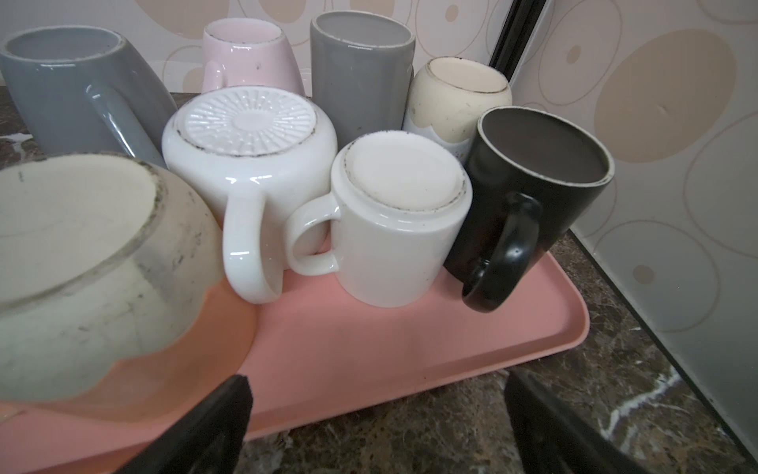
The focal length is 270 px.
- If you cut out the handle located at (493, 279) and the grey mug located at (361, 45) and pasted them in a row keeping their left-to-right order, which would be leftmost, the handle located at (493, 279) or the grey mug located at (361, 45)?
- the grey mug
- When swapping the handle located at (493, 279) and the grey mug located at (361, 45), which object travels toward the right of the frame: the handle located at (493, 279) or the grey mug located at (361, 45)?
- the grey mug
